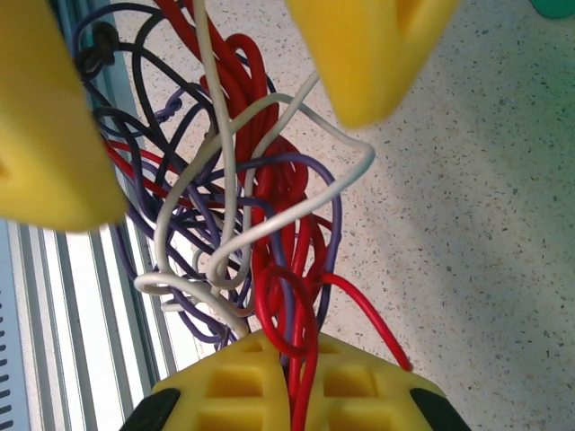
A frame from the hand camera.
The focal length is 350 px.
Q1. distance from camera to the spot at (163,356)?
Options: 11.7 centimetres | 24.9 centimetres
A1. 24.9 centimetres

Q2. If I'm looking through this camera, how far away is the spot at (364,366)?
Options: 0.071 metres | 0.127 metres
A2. 0.071 metres

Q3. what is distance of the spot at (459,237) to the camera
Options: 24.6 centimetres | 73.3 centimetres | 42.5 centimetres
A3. 24.6 centimetres

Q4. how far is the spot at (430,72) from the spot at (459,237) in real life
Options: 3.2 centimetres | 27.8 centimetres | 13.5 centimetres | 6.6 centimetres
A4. 13.5 centimetres

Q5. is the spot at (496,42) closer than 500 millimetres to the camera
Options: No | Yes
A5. Yes

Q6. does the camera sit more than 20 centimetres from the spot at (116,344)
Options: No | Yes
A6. Yes

